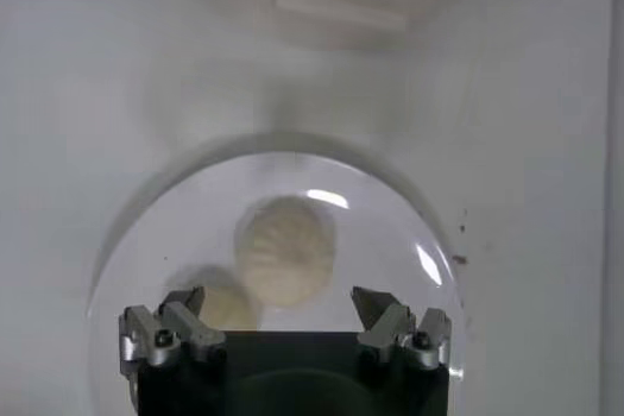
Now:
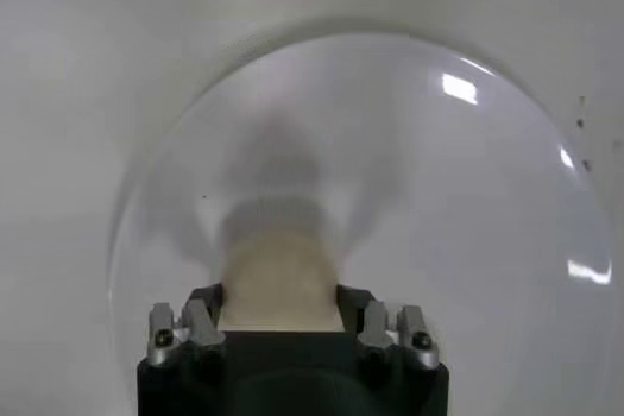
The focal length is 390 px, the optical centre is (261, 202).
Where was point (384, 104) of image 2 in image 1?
[312, 201]
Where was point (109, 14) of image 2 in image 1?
[117, 110]
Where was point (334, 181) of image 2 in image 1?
[269, 253]
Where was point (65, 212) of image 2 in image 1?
[64, 254]
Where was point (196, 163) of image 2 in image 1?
[166, 231]
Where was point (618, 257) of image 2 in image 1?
[482, 332]
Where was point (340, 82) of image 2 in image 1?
[280, 182]
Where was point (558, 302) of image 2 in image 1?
hidden
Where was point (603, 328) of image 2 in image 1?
[461, 386]
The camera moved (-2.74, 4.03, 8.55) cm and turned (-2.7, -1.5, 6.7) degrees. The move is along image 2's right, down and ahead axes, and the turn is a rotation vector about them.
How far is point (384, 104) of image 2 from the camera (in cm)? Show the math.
Same point in image 1: (312, 201)
Lens distortion: small
Without the rotation = (312, 201) rotated by (2.7, 1.5, -6.7) degrees = (321, 176)
Shift in y = 176 - 104 = 72 px
Pixels from centre = 176 - 202 = -26 px
Depth = (focal length * move down - pixels from centre * move ahead) / shift = (390 * 4.03 - (-26) * 8.55) / 72 = (1571.7 - (-222.3)) / 72 = 1794 / 72 = 24.9 cm
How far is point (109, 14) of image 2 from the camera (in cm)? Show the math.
Same point in image 1: (117, 110)
Lens distortion: small
Without the rotation = (117, 110) rotated by (2.7, 1.5, -6.7) degrees = (116, 108)
Shift in y = 108 - 14 = 94 px
Pixels from centre = 108 - 202 = -94 px
Depth = (focal length * move down - pixels from centre * move ahead) / shift = (390 * 4.03 - (-94) * 8.55) / 94 = (1571.7 - (-803.7)) / 94 = 2375.4 / 94 = 25.3 cm
